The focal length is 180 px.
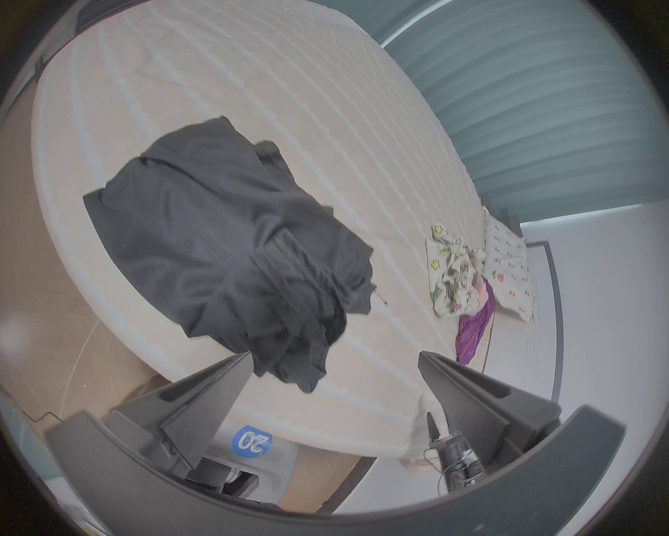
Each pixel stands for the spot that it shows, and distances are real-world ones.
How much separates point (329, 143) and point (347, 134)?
0.065 metres

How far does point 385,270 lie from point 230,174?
0.885 ft

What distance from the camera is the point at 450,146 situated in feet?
2.586

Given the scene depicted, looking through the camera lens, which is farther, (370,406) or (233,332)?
(370,406)

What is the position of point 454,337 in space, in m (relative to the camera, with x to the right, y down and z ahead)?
(0.391, 0.226, 0.500)

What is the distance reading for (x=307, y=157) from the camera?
0.242 meters

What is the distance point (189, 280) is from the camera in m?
0.135

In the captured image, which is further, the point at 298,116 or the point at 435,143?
the point at 435,143

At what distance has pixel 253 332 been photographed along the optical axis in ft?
0.517

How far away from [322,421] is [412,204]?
465 mm

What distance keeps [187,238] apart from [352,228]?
0.217 metres

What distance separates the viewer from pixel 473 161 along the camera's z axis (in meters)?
1.065

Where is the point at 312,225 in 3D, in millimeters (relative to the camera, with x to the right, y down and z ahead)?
(-24, -48, 199)

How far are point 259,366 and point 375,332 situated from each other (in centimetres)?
19.0

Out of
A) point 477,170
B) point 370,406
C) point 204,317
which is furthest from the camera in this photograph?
point 477,170

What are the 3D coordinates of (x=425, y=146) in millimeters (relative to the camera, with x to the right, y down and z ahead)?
(326, -436, 528)

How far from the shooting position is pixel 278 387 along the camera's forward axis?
0.611 ft

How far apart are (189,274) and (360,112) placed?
17.89 inches

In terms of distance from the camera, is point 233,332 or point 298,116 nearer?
point 233,332

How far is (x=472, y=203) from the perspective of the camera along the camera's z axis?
83.9cm

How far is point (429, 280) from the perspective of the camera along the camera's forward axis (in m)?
0.405

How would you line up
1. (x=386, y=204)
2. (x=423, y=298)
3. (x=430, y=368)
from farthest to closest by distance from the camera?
(x=423, y=298)
(x=386, y=204)
(x=430, y=368)

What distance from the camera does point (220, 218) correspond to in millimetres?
144
